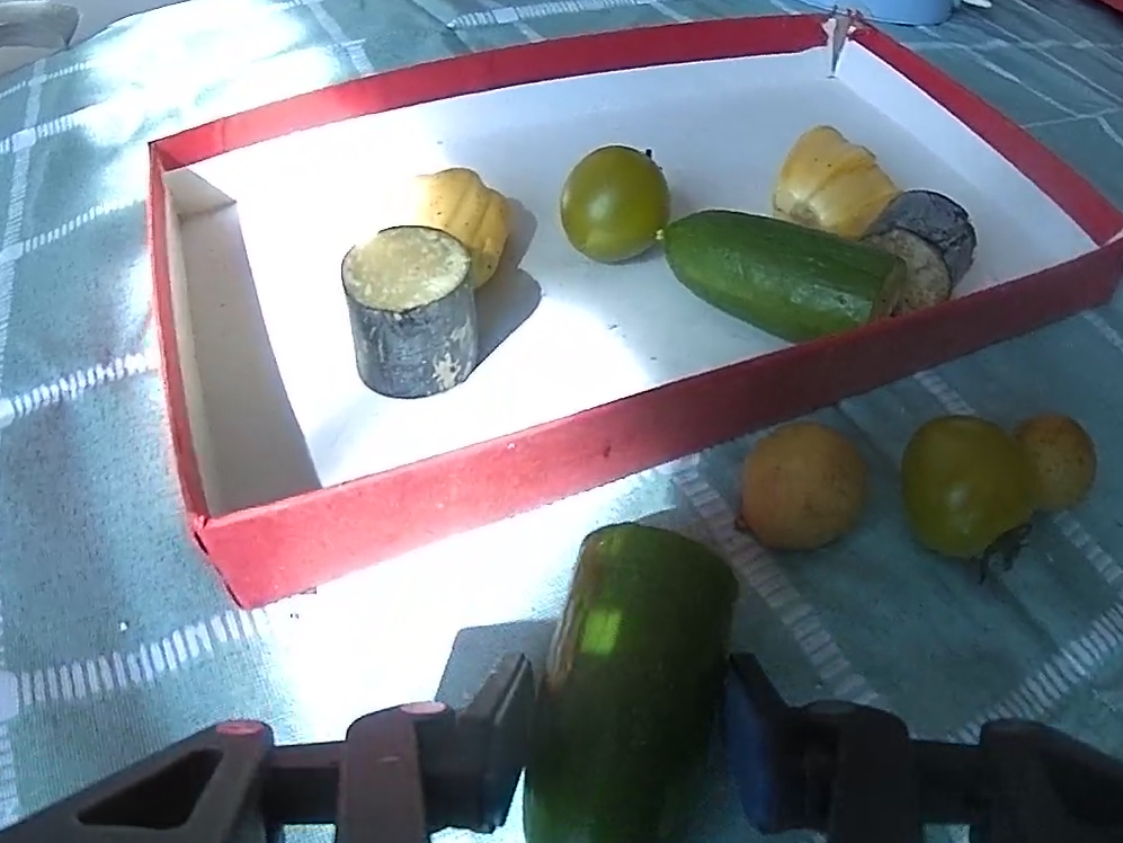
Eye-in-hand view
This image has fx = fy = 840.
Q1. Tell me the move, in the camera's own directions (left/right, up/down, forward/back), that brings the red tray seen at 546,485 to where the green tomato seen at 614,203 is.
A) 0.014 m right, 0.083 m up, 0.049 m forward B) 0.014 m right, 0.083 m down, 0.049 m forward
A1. A

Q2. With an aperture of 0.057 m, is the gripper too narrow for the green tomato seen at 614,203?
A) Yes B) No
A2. B

